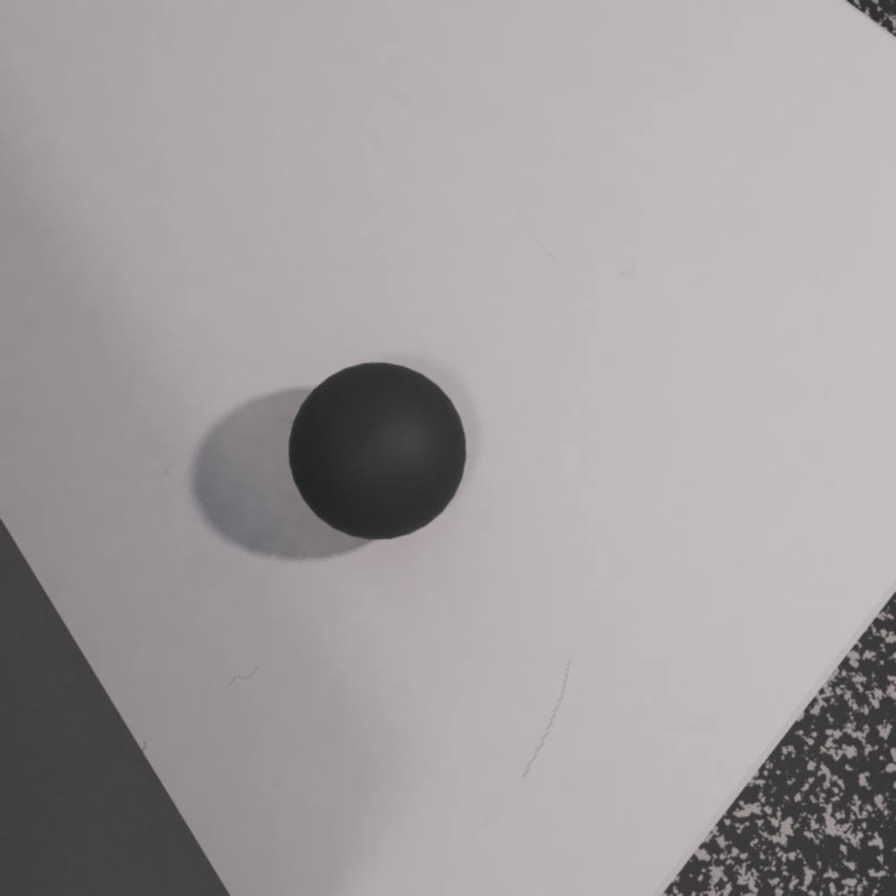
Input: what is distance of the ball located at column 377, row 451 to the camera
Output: 31.3cm
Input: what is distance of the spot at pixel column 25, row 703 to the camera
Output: 26.6cm
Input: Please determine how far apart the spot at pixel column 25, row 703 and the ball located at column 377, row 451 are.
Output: 8.9cm
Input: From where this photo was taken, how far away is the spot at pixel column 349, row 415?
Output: 31.5cm
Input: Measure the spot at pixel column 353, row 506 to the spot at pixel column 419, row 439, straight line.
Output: 2.0cm
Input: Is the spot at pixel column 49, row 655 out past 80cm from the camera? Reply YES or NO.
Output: NO
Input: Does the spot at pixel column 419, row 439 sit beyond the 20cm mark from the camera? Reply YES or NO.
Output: YES
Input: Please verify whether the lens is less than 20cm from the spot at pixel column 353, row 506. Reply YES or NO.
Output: NO
